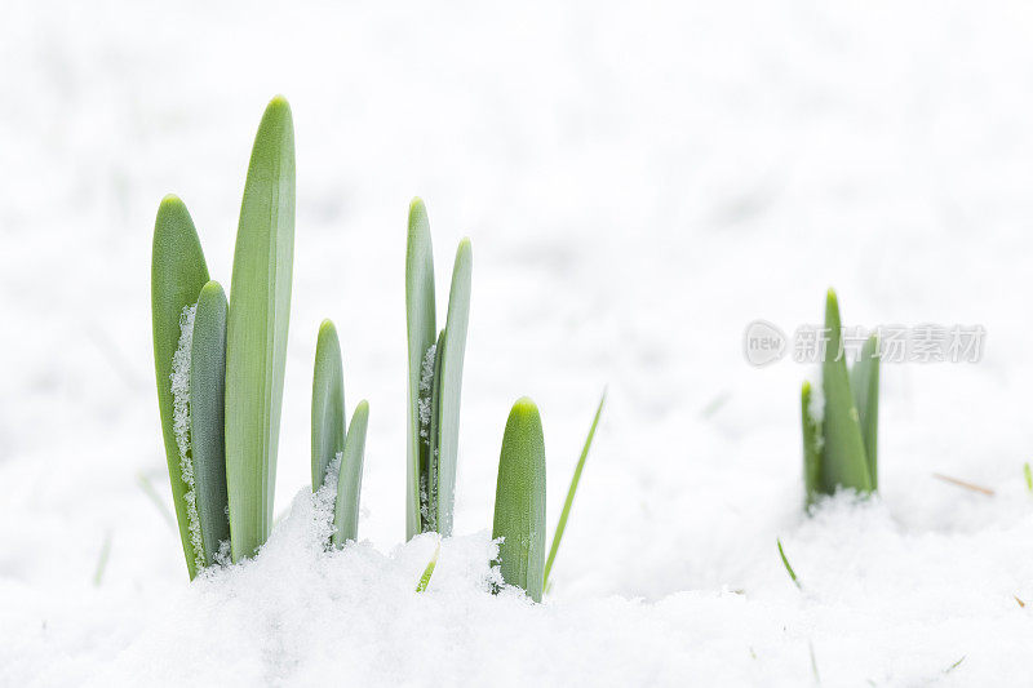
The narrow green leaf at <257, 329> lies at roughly 0.24 m from the camera.
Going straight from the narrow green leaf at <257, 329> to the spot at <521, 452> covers 0.05 m.
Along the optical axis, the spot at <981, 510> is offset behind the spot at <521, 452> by 0.08 m.
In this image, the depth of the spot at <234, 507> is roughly 0.24 m.
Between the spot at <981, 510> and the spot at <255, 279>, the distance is 0.19 m.
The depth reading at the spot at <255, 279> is 0.23 m.
